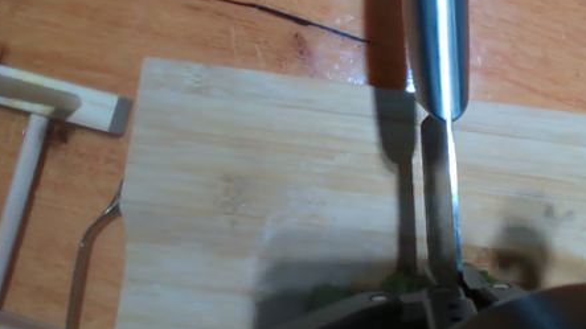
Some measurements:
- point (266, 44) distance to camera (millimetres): 324
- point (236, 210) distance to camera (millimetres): 304
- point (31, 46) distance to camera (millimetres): 336
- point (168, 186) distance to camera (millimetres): 308
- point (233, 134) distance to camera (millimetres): 305
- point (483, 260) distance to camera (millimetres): 292
